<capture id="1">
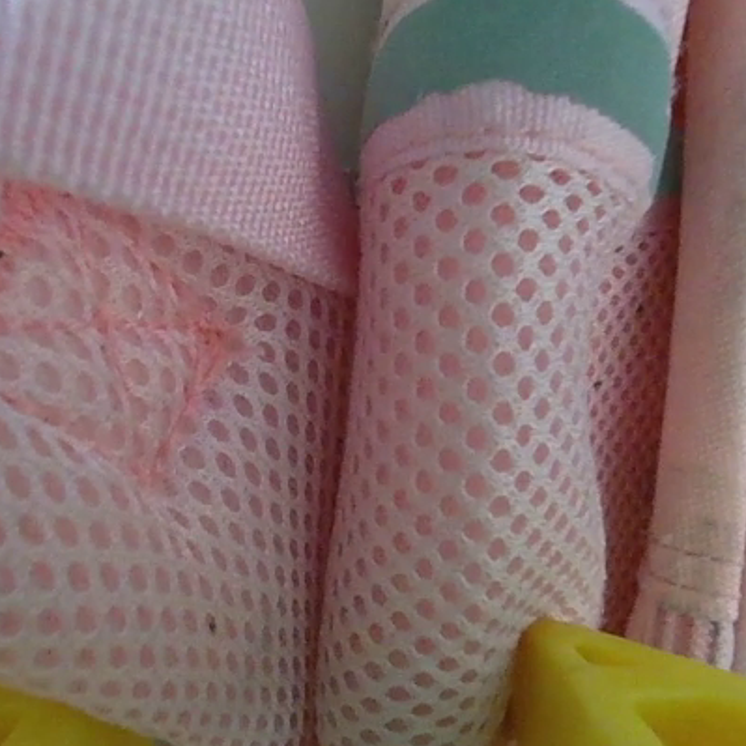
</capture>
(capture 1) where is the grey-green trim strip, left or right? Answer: right
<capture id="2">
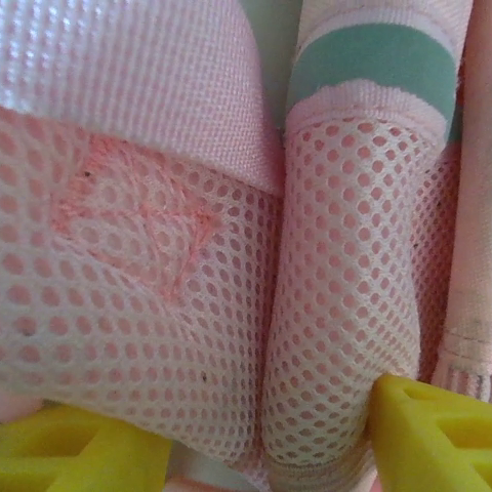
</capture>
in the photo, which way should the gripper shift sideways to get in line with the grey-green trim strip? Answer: right
